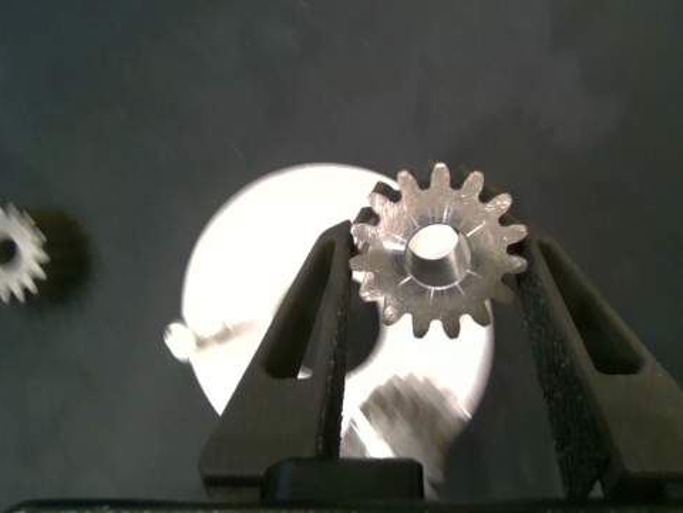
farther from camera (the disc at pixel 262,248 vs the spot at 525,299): disc at pixel 262,248
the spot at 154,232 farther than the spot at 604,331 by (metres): 0.148
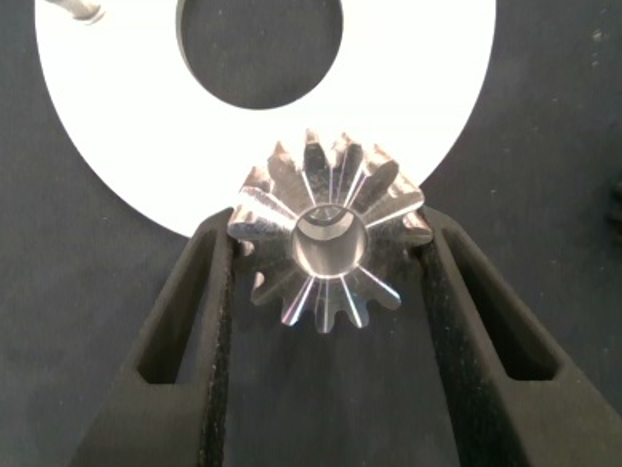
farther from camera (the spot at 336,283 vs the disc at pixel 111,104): disc at pixel 111,104
